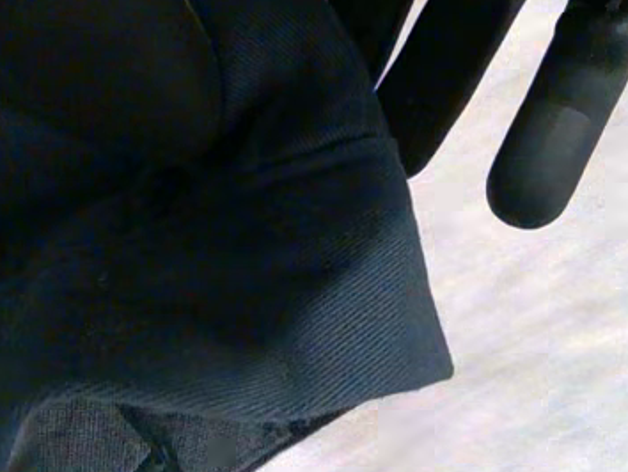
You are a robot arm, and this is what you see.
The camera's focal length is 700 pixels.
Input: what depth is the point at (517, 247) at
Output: Approximately 559 mm.
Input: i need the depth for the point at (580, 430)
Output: Approximately 564 mm.
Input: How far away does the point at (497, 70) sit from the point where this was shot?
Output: Approximately 550 mm.
